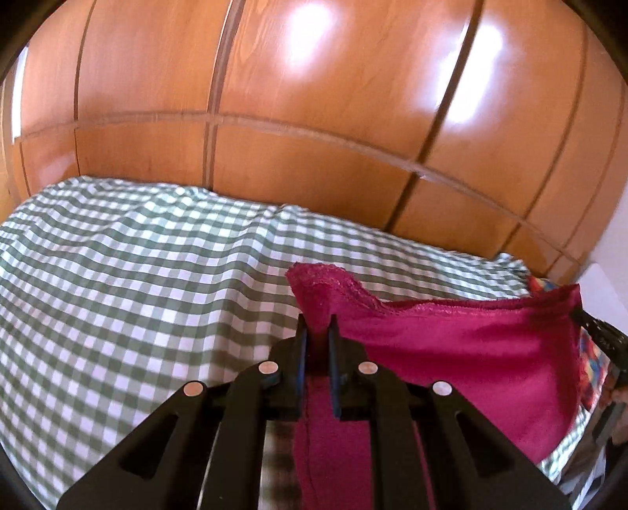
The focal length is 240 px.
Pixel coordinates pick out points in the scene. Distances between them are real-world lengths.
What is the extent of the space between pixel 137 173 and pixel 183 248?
11.06 inches

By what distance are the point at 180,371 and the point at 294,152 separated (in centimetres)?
37.2

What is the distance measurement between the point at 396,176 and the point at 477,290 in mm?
274

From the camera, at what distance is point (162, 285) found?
240mm

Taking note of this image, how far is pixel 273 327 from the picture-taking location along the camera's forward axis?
0.783ft

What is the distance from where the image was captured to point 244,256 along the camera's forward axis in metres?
0.286

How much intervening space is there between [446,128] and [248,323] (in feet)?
1.498

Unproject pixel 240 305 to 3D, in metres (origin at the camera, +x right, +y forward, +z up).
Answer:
(-0.076, 0.242, -0.044)

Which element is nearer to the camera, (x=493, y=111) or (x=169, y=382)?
(x=169, y=382)

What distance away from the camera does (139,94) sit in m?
0.272

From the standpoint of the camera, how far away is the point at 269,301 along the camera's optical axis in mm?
264

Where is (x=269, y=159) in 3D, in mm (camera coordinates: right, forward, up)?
(-78, 398, 185)

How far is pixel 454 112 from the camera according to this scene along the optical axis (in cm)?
32.3

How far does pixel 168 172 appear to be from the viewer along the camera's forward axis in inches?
15.52

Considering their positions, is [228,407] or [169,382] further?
[169,382]

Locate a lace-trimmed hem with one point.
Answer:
(463, 353)

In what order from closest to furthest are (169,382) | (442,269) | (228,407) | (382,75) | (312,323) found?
(228,407) → (312,323) → (169,382) → (382,75) → (442,269)

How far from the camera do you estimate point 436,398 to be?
0.061 m

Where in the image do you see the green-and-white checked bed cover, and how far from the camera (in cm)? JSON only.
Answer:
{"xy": [118, 283], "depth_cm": 22.0}
